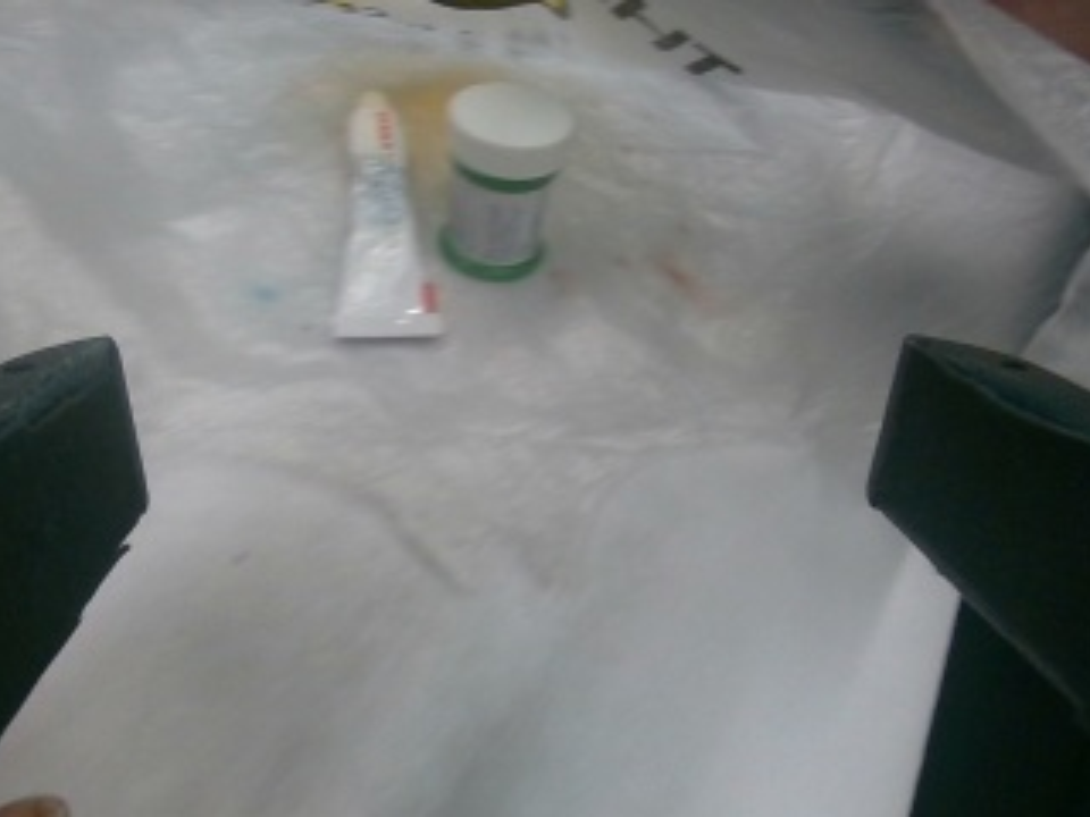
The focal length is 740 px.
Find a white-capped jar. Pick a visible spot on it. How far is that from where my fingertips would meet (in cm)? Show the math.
Where the fingertips would meet: pixel (503, 377), depth ~ 10.8 cm
White-capped jar: pixel (512, 127), depth ~ 23.2 cm
Ahead = object depth - fingertip depth = 23.2 - 10.8 = 12.4 cm
Right of the fingertips ~ 0.8 cm
Down from the fingertips ~ -8.4 cm
Total distance = sqrt(ahead**2 + right**2 + down**2) = sqrt(12.4**2 + 0.8**2 + (-8.4)**2) = 15.0 cm
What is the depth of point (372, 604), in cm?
18.1
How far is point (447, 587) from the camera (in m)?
0.186
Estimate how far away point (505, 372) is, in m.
0.235
